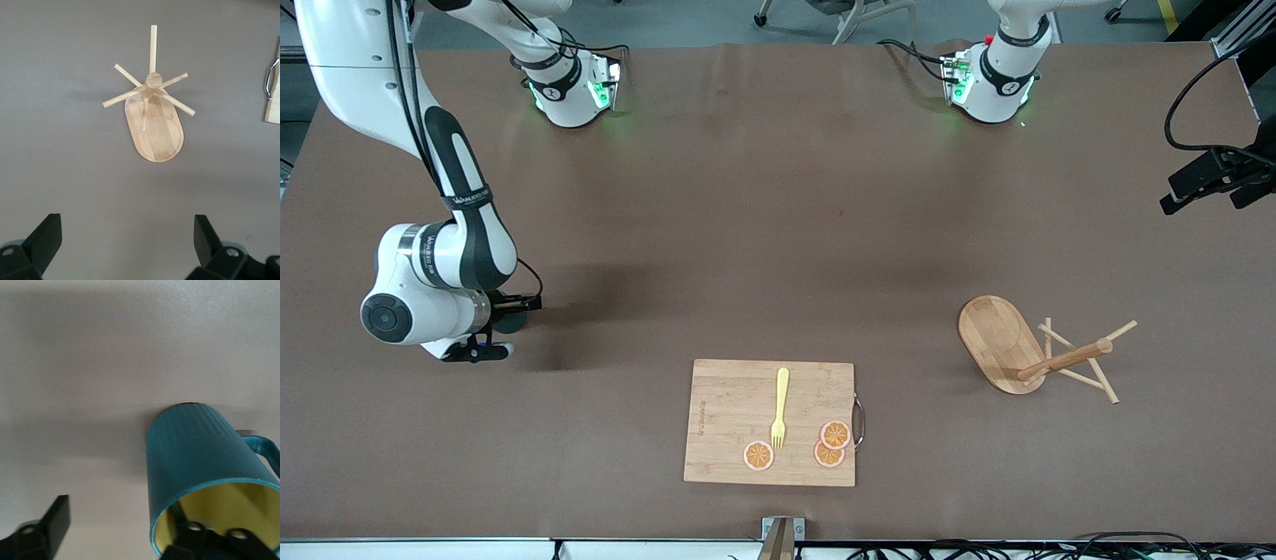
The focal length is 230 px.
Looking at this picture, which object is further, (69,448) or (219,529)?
(69,448)

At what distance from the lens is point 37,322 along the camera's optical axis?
0.156 meters

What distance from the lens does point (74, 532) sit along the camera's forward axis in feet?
0.864

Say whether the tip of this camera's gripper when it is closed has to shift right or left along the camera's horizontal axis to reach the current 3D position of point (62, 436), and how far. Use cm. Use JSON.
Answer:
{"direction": "left", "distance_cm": 5.3}

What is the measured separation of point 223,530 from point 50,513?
11.7 cm

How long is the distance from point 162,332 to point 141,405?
0.059 metres

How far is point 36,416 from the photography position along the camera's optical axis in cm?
19.0

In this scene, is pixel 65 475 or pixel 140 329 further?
pixel 65 475

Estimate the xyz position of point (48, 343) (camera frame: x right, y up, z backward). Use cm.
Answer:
(-6.8, 5.6, -16.3)

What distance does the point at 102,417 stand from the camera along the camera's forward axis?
0.193 meters

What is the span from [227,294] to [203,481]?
4.99 inches

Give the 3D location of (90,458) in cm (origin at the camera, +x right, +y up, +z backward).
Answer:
(-4.7, -3.6, -21.2)

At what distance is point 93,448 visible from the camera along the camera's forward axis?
0.681 feet

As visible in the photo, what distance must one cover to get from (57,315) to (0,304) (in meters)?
0.039

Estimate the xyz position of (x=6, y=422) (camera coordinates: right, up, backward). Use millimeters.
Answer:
(-116, -2, -192)

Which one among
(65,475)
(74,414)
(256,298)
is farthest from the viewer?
(65,475)

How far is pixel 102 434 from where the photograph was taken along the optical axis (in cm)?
20.1

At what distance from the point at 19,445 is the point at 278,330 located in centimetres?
23.2

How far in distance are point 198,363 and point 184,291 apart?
0.051 m

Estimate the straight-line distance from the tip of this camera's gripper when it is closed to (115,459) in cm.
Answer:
5.7

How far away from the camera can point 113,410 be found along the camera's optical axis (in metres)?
0.190

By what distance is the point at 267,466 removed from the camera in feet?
0.731

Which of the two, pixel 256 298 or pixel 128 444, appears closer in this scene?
pixel 256 298

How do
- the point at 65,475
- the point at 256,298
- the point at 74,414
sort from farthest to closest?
the point at 65,475
the point at 74,414
the point at 256,298

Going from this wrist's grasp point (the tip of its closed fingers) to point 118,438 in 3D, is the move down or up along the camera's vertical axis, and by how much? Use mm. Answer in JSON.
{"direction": "up", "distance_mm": 44}

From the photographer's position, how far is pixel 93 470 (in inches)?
8.64

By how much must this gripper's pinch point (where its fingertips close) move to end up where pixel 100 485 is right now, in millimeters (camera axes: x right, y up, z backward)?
(-25, -6, -66)
